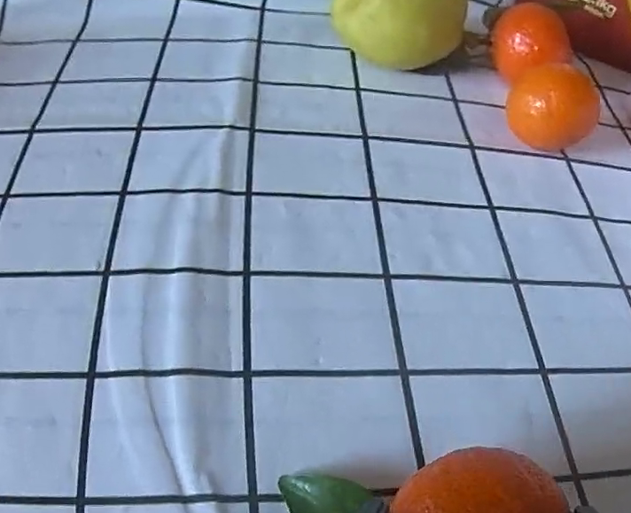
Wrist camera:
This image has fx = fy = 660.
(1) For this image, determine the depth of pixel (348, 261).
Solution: Approximately 227 mm.
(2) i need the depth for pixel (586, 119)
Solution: It's 268 mm away.
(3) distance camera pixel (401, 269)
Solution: Roughly 228 mm.
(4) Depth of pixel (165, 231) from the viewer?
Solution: Depth: 227 mm.
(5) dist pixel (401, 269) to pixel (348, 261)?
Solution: About 18 mm.
